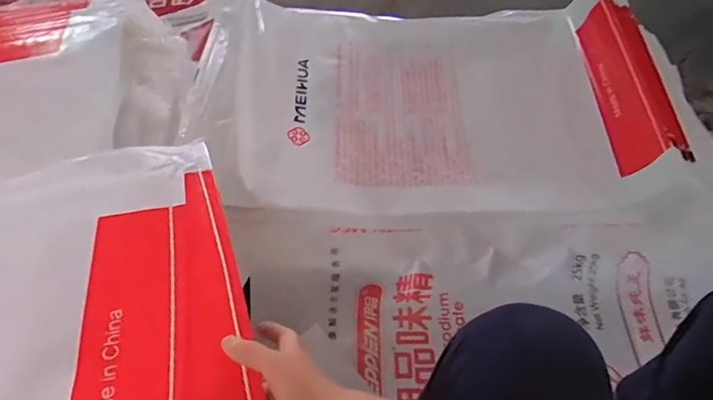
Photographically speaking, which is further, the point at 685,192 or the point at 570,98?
the point at 570,98

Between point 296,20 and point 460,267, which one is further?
point 296,20

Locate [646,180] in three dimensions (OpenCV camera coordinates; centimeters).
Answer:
(51.9, -3.6, 84.0)

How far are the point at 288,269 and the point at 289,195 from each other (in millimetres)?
131

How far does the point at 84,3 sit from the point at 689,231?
3.845 feet

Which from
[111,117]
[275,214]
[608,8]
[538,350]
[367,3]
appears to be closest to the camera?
[538,350]

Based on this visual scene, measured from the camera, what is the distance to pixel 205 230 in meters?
0.563

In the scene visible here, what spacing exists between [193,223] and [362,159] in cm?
44.0

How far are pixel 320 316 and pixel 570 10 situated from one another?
0.870 m

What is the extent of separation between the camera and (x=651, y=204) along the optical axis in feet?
2.856

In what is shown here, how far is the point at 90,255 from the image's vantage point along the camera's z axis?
54.3 centimetres

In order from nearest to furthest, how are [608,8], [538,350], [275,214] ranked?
[538,350] → [275,214] → [608,8]

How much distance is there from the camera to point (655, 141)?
857 mm

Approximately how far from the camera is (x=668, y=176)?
81.5cm

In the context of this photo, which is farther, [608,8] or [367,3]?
[367,3]

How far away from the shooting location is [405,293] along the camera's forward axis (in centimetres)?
89.0

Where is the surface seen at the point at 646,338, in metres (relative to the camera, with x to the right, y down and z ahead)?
(0.531, 0.254, 0.864)

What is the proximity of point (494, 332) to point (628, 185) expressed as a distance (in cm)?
57.9

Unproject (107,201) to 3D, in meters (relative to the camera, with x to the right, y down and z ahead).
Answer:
(-0.305, 0.002, 0.584)

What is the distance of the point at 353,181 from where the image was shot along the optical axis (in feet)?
2.990

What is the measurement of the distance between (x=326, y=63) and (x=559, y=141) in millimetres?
522

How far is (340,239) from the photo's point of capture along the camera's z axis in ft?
2.872

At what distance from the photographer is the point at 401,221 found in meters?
0.894
